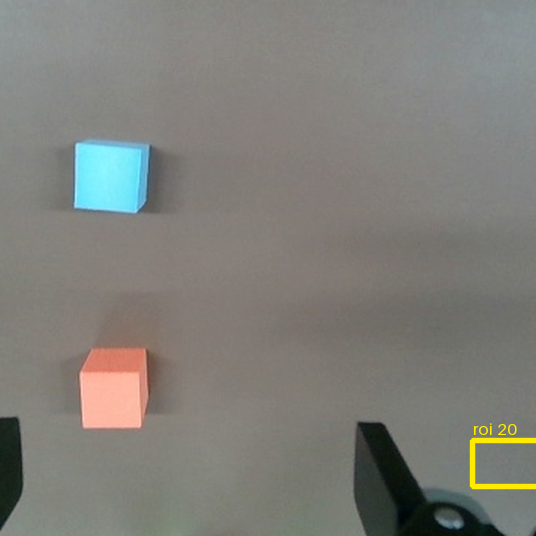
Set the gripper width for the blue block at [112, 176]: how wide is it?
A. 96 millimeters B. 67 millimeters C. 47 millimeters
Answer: B
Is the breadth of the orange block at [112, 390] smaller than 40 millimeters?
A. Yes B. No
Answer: B
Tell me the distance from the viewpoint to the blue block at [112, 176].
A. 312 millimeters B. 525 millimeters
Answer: B
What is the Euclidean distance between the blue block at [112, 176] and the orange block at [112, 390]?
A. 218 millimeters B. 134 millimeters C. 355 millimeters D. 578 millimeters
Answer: A
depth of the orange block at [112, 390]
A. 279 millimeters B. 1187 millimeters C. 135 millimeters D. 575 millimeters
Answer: D
